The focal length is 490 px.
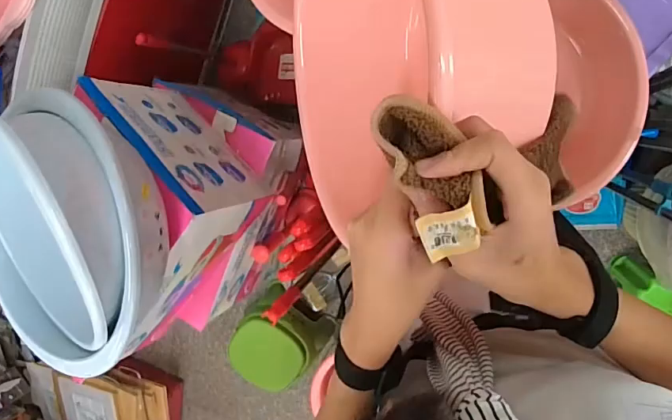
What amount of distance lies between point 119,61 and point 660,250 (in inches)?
47.88

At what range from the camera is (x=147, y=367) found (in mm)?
1523

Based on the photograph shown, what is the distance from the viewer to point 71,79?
0.864 m

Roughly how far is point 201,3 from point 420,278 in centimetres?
116.1

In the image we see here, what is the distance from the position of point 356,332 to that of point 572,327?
14.9cm

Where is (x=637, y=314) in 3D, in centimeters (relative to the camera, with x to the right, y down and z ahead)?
(22.5, 8.4, 30.9)

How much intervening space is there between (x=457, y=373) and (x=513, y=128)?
18.0 cm

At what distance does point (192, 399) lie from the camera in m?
1.708

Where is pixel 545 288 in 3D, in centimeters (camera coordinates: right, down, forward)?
(12.6, 4.9, 27.1)

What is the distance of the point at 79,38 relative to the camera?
2.802 feet

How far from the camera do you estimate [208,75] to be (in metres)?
1.381

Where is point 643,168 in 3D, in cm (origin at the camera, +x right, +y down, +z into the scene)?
(84.3, -9.7, 113.6)

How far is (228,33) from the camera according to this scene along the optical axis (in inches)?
57.45

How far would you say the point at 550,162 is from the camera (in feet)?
1.117

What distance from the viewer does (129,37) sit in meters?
0.919

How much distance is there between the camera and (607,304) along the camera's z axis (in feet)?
0.915
